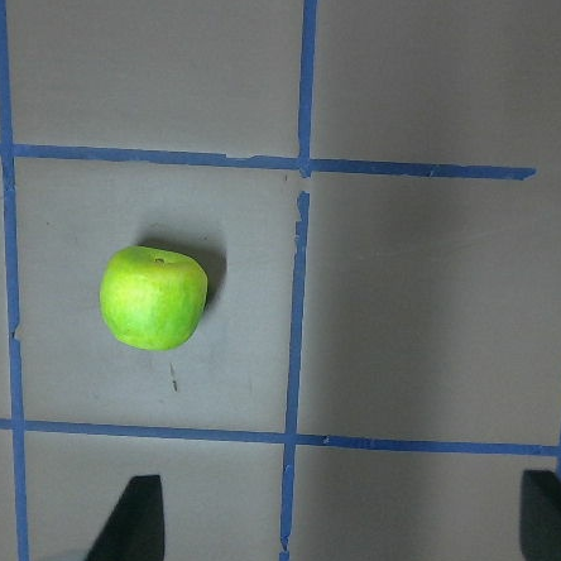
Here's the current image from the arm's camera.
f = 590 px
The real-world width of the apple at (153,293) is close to 76 mm.
